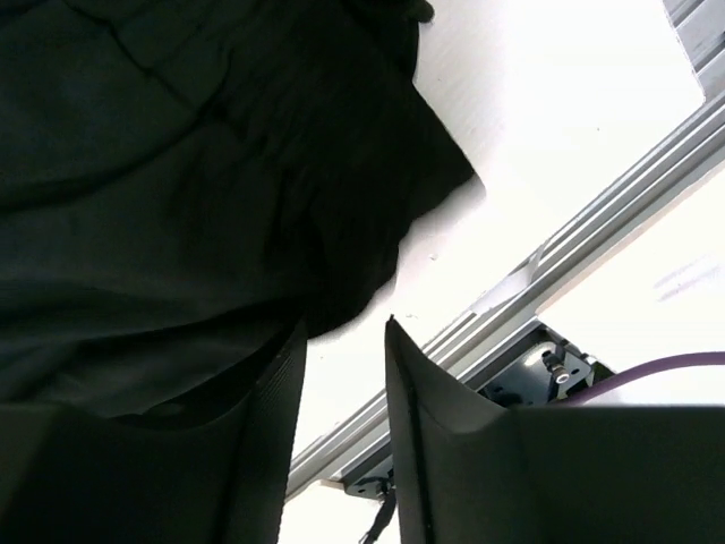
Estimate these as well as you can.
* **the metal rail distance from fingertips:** 6 inches.
